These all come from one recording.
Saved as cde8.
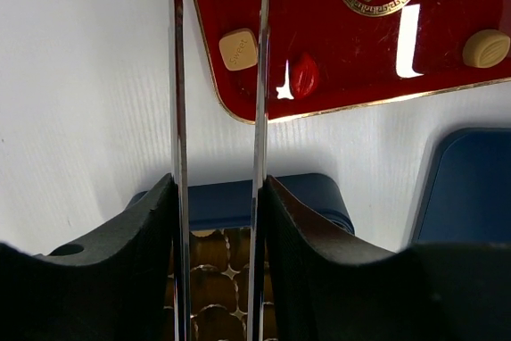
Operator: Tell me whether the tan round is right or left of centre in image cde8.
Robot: right
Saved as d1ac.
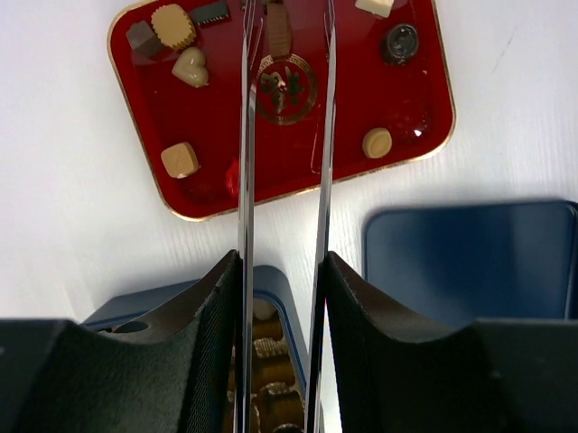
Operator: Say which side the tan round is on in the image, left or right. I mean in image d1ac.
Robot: right
